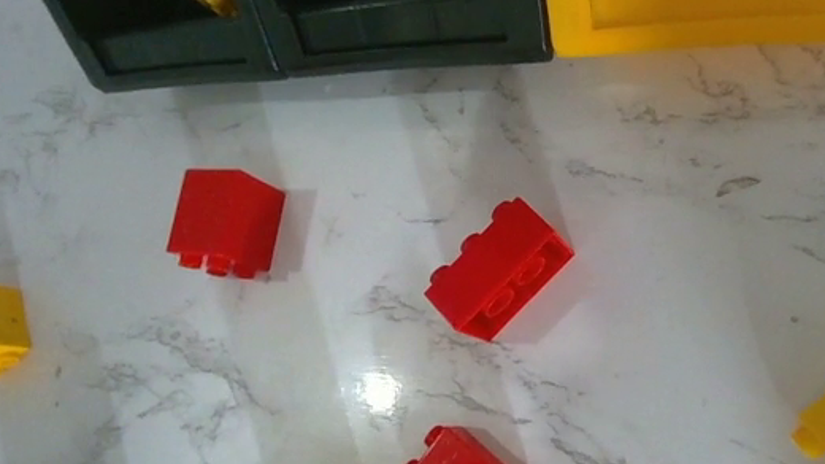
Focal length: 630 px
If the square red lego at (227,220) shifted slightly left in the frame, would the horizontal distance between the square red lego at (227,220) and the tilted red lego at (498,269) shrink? no
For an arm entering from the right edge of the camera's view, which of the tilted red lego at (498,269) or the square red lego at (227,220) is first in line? the tilted red lego
